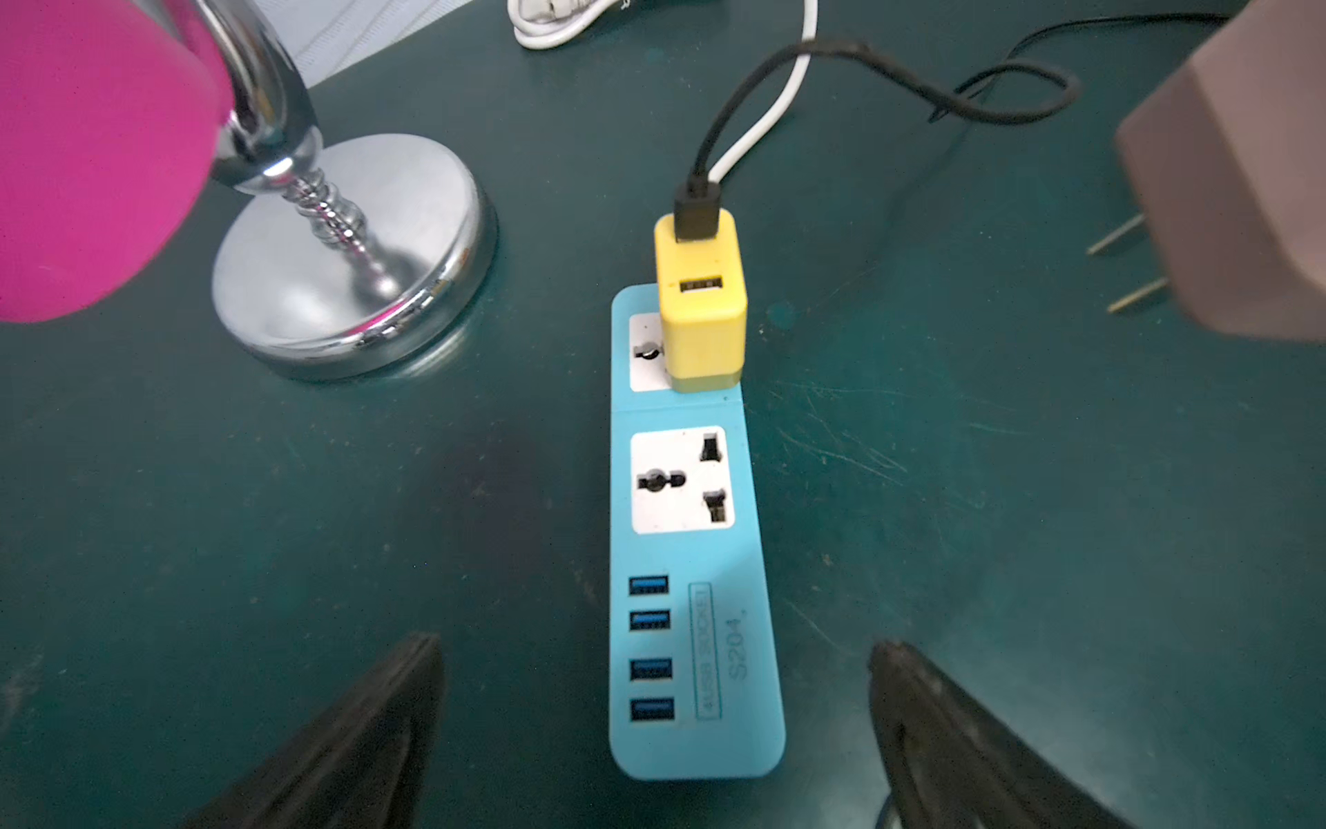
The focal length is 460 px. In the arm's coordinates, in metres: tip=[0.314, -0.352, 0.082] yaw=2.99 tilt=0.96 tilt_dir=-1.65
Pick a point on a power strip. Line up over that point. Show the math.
Power strip: pixel (689, 575)
Spot straight below the gripper: (673, 668)
Error right in the picture ≈ 0.006 m
Error up in the picture ≈ 0.023 m
Picture right, in the arm's axes = (cos(yaw), sin(yaw)) = (cos(2.99), sin(2.99)) = (-0.989, 0.151)
Picture up, in the arm's axes = (-sin(yaw), cos(yaw)) = (-0.151, -0.989)
Move = error right · picture right + error up · picture up = 0.006 · (-0.989, 0.151) + 0.023 · (-0.151, -0.989) = (-0.009, -0.022) m
New position = tip + move = (0.314, -0.352) + (-0.009, -0.022) = (0.305, -0.374) m
Length of the move = √((-0.009)² + (-0.022)²) = 0.024 m
Already lined up (within 0.02 m)? 0.024 ≥ 0.02, so no
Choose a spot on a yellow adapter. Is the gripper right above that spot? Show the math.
Yellow adapter: pixel (700, 302)
Spot straight below the gripper: (673, 668)
Error right in the picture ≈ 0.012 m
Error up in the picture ≈ 0.086 m
Picture right, in the arm's axes = (cos(yaw), sin(yaw)) = (cos(2.99), sin(2.99)) = (-0.989, 0.151)
Picture up, in the arm's axes = (-sin(yaw), cos(yaw)) = (-0.151, -0.989)
Move = error right · picture right + error up · picture up = 0.012 · (-0.989, 0.151) + 0.086 · (-0.151, -0.989) = (-0.025, -0.083) m
New position = tip + move = (0.314, -0.352) + (-0.025, -0.083) = (0.289, -0.435) m
Length of the move = √((-0.025)² + (-0.083)²) = 0.087 m
Lined up (within 0.02 m)? 0.087 ≥ 0.02, so no
